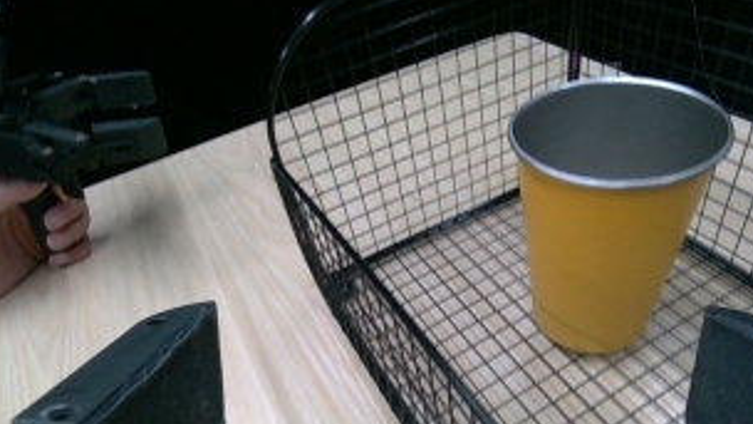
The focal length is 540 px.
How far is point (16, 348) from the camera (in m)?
0.357
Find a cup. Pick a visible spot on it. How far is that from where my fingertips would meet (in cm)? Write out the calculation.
Where the fingertips would meet: pixel (443, 316), depth ~ 11.2 cm
Cup: pixel (622, 142), depth ~ 26.0 cm
Forward = object depth - fingertip depth = 26.0 - 11.2 = 14.8 cm
Right of the fingertips ~ 9.9 cm
Down from the fingertips ~ -7.5 cm
Distance = sqrt(forward**2 + right**2 + down**2) = sqrt(14.8**2 + 9.9**2 + (-7.5)**2) = 19.3 cm
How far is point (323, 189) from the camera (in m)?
0.443
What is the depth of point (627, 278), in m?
0.225
